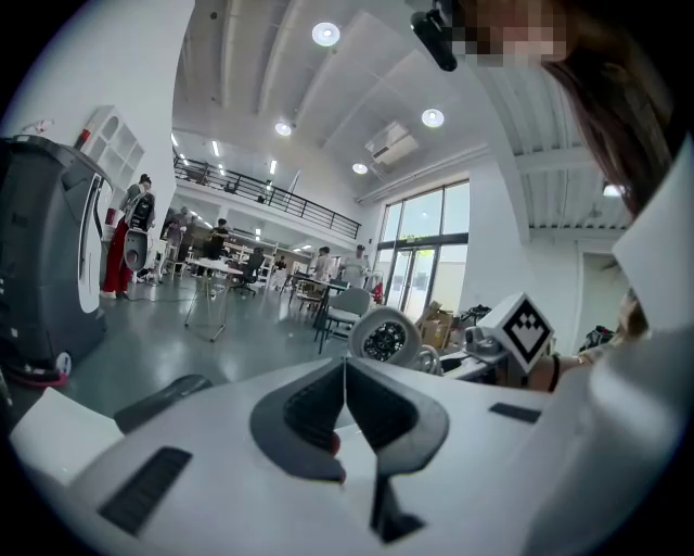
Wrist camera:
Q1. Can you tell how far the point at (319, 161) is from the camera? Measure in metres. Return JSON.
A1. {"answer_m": 5.51}

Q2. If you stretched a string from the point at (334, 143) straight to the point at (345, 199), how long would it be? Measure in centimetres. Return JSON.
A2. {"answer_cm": 216}

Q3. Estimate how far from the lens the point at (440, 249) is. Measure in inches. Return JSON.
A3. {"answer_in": 154}

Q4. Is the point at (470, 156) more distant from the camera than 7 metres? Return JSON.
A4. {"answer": false}

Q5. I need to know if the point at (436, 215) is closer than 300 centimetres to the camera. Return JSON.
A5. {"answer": false}

